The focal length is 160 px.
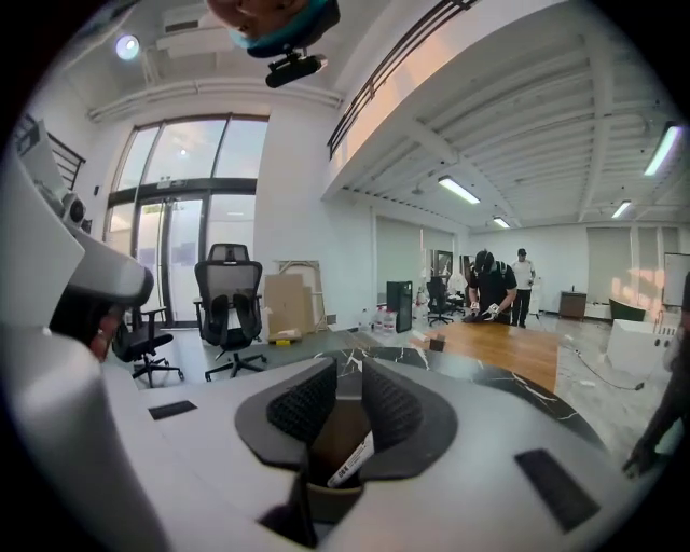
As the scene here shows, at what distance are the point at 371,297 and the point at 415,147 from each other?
2.960 meters

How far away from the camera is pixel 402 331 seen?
3.370m

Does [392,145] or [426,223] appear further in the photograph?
[426,223]

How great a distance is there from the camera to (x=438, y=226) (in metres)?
4.590

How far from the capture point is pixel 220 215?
252.5 cm

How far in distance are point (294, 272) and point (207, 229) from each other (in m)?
1.927

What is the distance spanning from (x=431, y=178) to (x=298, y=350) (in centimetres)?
370.8

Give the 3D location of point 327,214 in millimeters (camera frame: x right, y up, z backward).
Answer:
(-433, 1279, -3171)

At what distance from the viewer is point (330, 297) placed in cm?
323.6

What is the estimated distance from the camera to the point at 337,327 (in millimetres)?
3297

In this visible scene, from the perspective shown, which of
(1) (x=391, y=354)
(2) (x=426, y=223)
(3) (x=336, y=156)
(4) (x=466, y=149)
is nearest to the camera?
(1) (x=391, y=354)

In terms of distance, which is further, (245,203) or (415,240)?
(415,240)

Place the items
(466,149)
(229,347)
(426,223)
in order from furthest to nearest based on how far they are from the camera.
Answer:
(426,223) → (466,149) → (229,347)

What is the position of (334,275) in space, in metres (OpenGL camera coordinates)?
(-0.278, 0.022, -3.281)

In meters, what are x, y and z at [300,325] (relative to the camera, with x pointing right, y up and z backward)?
(-0.836, -0.844, -2.691)

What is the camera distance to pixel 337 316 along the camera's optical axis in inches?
129.99

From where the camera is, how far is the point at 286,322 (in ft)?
8.556

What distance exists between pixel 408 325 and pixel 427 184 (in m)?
2.993

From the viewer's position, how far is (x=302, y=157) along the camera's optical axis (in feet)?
9.387

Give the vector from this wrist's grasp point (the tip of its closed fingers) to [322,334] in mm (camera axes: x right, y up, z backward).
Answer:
(-464, -1024, -2772)

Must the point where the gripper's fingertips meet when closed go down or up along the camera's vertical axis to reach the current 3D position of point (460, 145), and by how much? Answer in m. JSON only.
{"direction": "up", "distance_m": 1.830}

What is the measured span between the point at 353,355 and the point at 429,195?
390.0 centimetres

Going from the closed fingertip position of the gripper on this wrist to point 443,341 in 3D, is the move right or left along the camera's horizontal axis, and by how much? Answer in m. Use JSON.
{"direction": "right", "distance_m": 0.652}

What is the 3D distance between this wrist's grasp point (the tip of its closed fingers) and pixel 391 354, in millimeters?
498

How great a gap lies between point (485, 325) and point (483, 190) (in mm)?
2880

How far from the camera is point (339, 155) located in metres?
2.160

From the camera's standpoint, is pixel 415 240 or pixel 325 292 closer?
pixel 325 292
